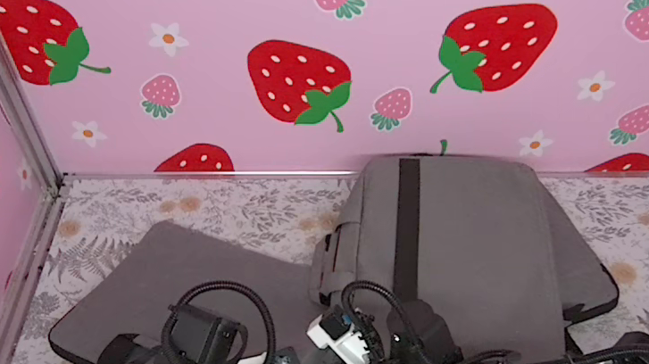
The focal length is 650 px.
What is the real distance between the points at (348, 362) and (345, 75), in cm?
53.5
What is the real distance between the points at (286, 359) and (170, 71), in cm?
59.5
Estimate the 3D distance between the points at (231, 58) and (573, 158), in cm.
67.0
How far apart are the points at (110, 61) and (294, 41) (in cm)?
31.0
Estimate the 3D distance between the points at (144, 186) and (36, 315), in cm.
31.4
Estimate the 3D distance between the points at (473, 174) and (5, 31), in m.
0.791
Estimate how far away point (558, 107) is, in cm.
116.5
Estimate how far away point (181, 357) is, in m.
0.651
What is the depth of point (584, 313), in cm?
101.2
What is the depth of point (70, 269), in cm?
111.1
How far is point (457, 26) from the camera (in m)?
1.043
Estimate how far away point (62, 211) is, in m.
1.199
